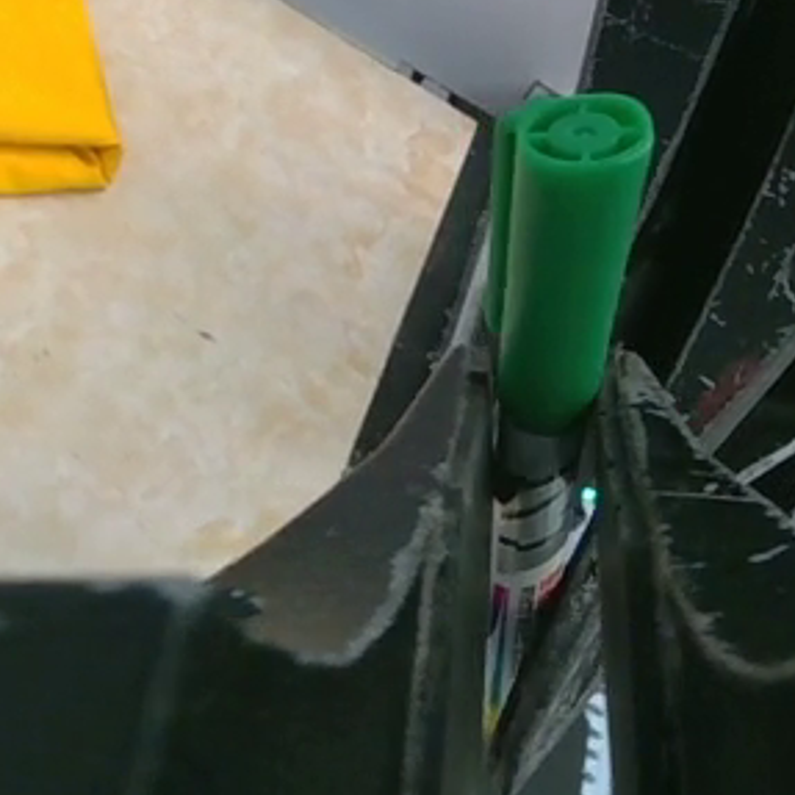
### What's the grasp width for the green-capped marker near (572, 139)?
Roughly 1.3 centimetres

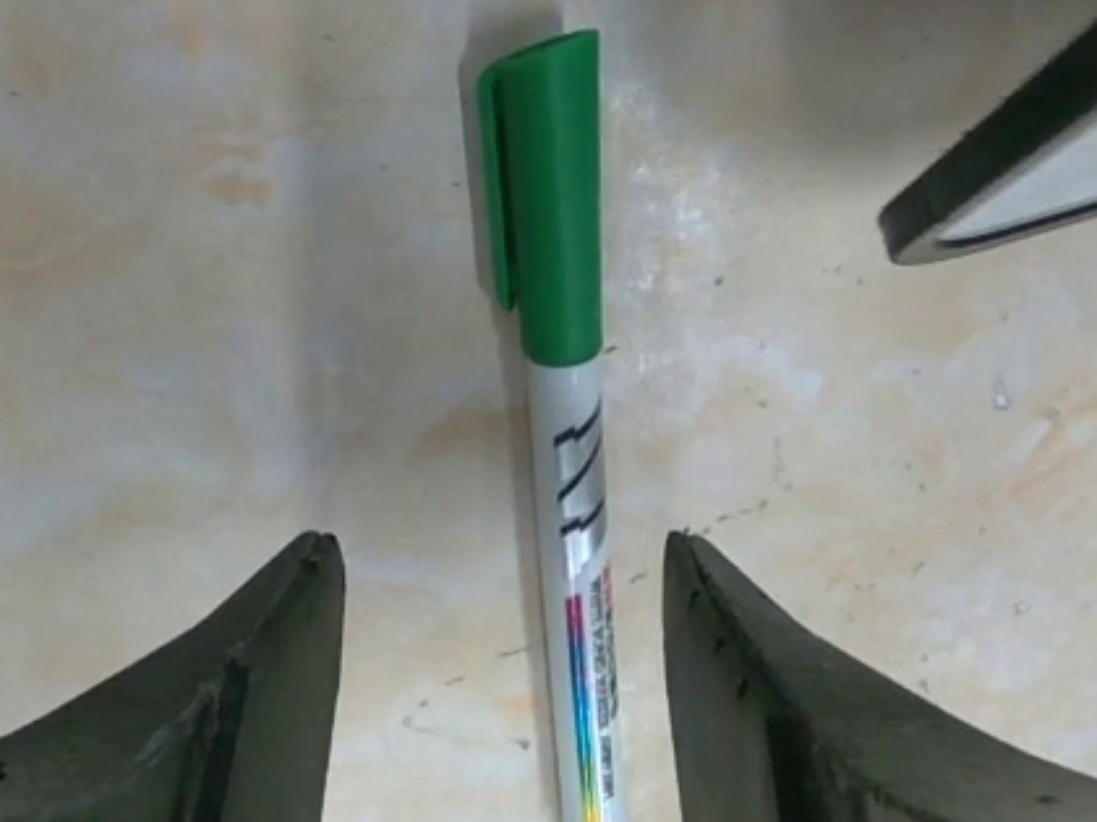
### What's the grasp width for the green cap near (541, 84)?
Roughly 1.5 centimetres

